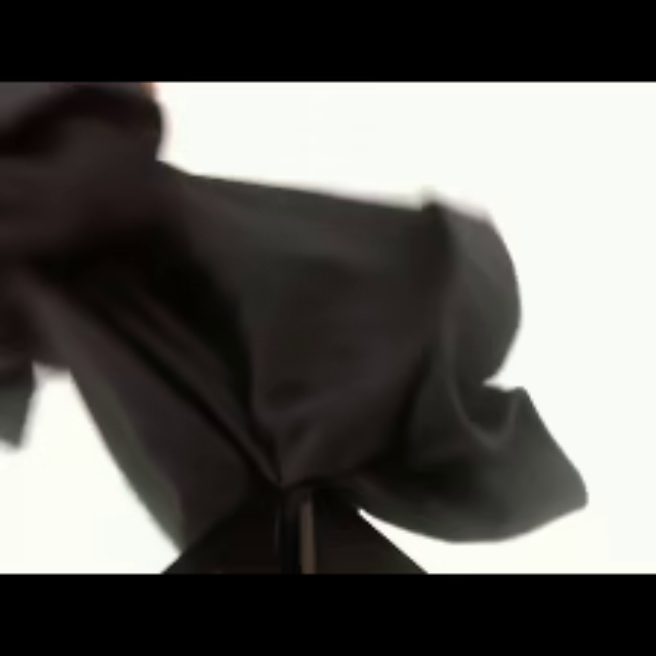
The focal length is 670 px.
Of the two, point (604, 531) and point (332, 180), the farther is point (332, 180).
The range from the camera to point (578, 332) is 48 centimeters.
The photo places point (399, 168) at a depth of 56 centimeters.
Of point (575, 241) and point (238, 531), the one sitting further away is point (575, 241).
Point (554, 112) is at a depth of 52 centimeters.
